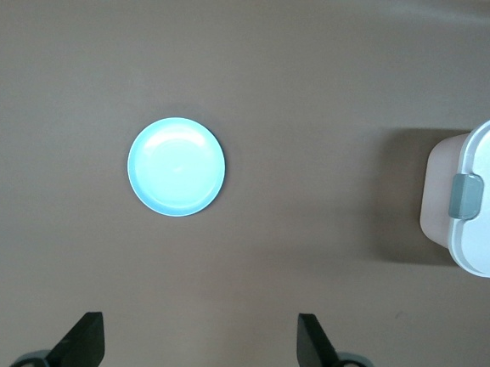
For the light blue plate, the width is 18.5 cm.
